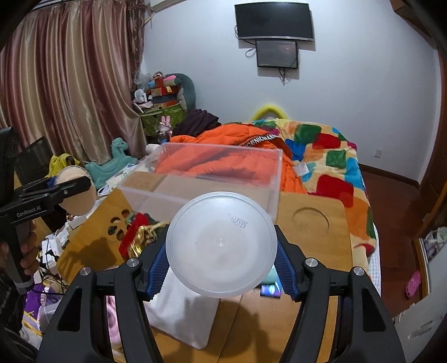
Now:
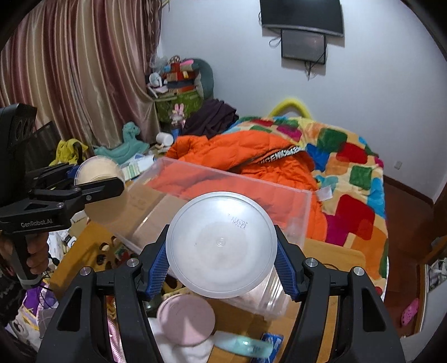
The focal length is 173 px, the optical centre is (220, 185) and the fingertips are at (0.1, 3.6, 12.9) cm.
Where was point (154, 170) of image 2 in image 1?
[153, 158]
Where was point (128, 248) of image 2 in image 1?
[140, 213]
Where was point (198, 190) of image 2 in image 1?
[194, 171]
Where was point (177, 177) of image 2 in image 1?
[176, 162]
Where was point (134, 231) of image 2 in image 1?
[142, 203]
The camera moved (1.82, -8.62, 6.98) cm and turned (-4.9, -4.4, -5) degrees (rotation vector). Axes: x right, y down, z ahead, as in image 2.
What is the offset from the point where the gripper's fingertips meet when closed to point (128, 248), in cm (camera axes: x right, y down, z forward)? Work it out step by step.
In image 1: (140, 213)
Lens distortion: too large to triangulate
Depth by eye ~ 23.5 cm
Right of the camera ~ -14.5 cm
Down from the camera ~ 10.1 cm
Offset = (right, down, depth) - fingertips = (-14.5, 10.1, 23.5) - (0.1, 3.6, 12.9) = (-14.6, 6.5, 10.6) cm
Between the fingers? no
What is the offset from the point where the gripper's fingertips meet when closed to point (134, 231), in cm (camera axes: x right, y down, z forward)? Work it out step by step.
In image 1: (142, 203)
Lens distortion: too large to triangulate
Depth by eye ~ 27.6 cm
Right of the camera ~ -15.4 cm
Down from the camera ~ 8.2 cm
Offset = (right, down, depth) - fingertips = (-15.4, 8.2, 27.6) - (0.1, 3.6, 12.9) = (-15.5, 4.6, 14.7) cm
Between the fingers? no
